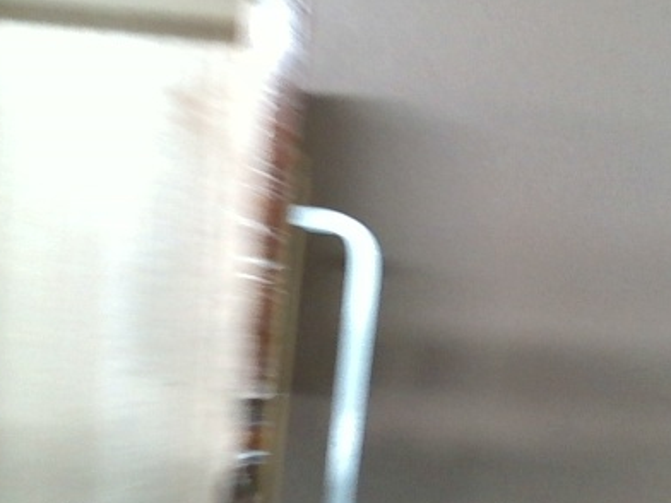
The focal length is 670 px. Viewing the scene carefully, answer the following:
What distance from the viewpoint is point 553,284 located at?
0.382 meters

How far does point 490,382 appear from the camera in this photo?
0.390 meters

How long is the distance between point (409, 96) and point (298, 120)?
6.4 cm

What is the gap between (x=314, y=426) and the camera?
1.306 ft

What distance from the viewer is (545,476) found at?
39.5 centimetres

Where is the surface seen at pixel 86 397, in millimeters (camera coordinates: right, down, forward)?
(-108, 63, 283)

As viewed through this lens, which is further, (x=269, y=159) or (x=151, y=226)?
(x=151, y=226)

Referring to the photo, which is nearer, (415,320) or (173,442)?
(173,442)

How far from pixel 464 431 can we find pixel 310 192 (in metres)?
0.170

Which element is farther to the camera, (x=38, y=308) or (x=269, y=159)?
(x=38, y=308)

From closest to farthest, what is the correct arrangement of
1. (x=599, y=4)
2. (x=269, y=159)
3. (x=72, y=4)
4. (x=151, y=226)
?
1. (x=269, y=159)
2. (x=72, y=4)
3. (x=151, y=226)
4. (x=599, y=4)

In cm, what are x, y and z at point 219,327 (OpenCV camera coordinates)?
(-4.8, 3.2, 27.6)

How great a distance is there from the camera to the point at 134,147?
0.269m

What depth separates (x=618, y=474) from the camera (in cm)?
39.2

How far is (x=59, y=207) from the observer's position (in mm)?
274

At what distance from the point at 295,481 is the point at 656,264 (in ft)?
0.817

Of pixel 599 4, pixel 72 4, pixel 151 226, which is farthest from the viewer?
pixel 599 4

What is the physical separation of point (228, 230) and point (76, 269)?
0.220 feet

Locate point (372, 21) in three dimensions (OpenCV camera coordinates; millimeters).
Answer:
(20, -128, 372)

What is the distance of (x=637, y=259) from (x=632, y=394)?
0.263 ft

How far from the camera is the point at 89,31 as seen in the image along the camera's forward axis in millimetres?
261

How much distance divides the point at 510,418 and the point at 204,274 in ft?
0.712

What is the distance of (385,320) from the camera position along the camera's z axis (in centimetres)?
38.9
